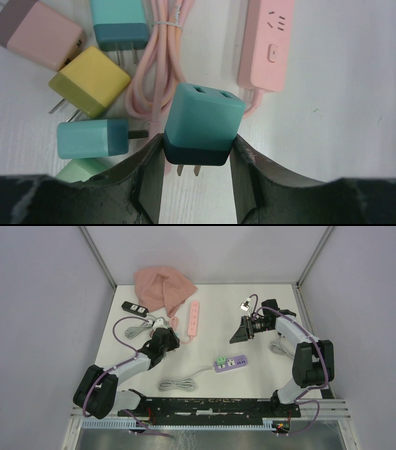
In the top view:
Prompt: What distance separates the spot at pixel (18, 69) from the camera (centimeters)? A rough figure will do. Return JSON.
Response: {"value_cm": 16}

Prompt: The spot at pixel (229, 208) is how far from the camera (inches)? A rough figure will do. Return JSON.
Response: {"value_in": 9}

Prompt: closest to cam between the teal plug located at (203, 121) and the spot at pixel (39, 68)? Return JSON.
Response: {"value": "teal plug located at (203, 121)"}

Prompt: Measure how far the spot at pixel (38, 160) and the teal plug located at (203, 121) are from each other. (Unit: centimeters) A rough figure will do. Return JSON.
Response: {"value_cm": 14}

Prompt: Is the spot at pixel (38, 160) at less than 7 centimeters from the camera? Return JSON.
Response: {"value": false}

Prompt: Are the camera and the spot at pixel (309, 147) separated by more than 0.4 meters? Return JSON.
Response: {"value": false}

